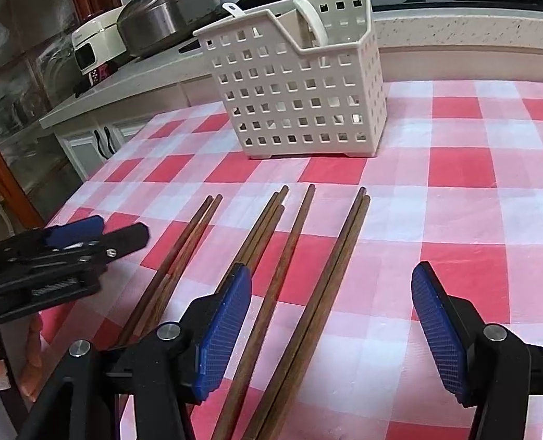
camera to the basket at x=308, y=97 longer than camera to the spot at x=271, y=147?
no
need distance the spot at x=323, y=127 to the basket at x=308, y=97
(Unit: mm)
about 31 mm
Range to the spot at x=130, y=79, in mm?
about 580 mm
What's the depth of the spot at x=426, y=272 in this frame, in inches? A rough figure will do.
about 4 in
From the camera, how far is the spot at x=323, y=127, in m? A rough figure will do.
about 0.27 m
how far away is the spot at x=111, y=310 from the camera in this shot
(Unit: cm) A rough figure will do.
about 24 cm
